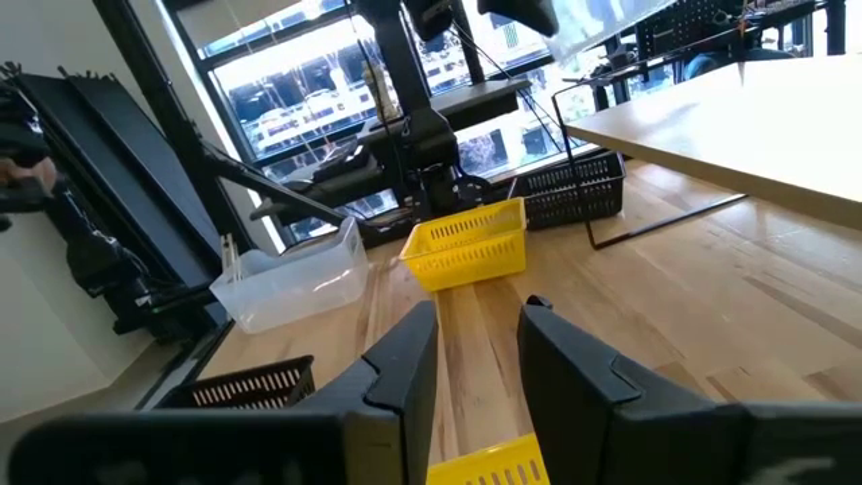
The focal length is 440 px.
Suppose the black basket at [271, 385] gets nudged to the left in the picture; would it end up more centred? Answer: no
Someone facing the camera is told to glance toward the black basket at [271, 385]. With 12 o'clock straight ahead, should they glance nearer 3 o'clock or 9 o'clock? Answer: 3 o'clock
